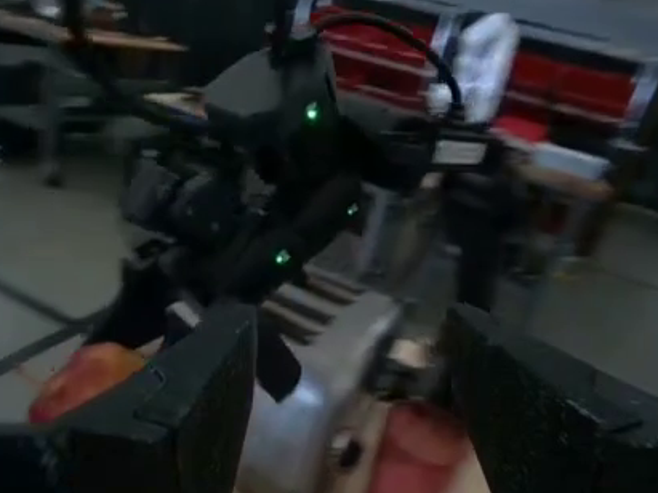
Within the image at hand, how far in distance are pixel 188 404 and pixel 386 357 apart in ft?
2.00

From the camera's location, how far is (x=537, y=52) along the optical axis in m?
4.58

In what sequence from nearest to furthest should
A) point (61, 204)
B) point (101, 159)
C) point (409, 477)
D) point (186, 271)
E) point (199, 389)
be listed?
point (199, 389)
point (186, 271)
point (409, 477)
point (61, 204)
point (101, 159)

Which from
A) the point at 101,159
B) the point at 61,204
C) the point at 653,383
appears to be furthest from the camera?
the point at 101,159

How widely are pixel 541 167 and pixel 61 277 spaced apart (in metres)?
2.44

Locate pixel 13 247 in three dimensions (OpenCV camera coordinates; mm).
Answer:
(-1666, 4, 2670)

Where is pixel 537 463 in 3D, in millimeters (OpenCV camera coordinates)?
(30, 31, 75)

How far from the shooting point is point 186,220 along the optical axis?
0.927 ft

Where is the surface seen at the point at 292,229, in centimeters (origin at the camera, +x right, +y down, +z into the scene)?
(-2.2, -1.0, 31.1)

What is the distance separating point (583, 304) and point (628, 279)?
108.1 centimetres

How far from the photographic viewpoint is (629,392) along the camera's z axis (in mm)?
70

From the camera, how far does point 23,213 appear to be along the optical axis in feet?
10.04

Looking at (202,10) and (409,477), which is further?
(202,10)

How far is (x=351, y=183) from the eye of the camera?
327 millimetres

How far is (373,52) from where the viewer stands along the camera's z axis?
14.998ft

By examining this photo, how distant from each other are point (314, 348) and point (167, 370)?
484 millimetres

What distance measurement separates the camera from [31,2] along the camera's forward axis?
3.69 m

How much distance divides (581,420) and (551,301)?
3.86 m

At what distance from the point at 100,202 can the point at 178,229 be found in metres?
3.51

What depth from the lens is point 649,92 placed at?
457.6 centimetres

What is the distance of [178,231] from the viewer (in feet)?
0.95

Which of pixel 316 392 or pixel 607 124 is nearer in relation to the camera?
pixel 316 392

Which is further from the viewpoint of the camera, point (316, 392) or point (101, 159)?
point (101, 159)
